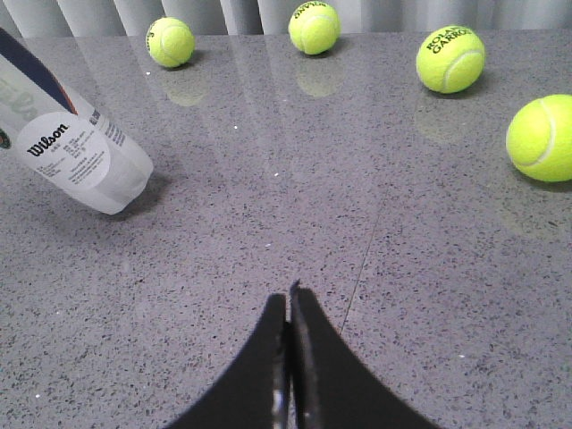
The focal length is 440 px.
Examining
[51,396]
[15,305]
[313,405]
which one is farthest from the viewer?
[15,305]

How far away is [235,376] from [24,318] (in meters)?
0.33

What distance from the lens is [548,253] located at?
0.998 feet

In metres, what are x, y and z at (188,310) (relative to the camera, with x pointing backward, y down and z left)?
(-0.319, 0.077, 0.069)

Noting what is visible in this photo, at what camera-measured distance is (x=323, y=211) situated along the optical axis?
0.37 meters

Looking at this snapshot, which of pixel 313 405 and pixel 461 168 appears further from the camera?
pixel 461 168

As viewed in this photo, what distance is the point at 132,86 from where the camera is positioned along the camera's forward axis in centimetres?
62.8

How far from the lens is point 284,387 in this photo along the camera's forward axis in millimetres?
79

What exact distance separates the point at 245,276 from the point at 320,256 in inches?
2.32

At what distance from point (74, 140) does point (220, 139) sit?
165 millimetres

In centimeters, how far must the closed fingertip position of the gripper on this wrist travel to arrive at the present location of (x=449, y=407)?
17.2

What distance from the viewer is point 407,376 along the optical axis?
258 millimetres

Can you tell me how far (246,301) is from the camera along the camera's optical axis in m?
0.32

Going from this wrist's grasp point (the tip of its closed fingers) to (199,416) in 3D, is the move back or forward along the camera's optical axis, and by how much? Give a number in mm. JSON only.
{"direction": "back", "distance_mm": 52}

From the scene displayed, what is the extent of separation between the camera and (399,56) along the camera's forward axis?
55.8cm

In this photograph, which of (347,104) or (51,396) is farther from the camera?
(347,104)

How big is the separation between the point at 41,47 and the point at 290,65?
51.9cm

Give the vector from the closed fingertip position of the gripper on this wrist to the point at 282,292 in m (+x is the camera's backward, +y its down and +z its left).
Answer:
(-0.200, 0.032, 0.003)

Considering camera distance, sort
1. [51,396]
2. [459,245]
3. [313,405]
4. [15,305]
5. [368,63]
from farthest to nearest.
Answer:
[368,63]
[15,305]
[459,245]
[51,396]
[313,405]

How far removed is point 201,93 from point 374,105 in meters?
0.23

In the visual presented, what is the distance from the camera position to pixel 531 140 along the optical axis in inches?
13.00

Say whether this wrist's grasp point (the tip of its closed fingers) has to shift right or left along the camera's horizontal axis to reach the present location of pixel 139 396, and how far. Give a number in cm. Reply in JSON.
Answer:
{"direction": "left", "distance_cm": 9.2}

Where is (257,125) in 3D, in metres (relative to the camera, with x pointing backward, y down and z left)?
(-0.494, -0.088, 0.028)

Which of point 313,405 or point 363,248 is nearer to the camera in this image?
point 313,405

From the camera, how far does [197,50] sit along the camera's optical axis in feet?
2.25

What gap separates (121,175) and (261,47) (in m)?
0.36

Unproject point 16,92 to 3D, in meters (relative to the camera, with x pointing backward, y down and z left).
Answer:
(-0.317, -0.080, 0.190)
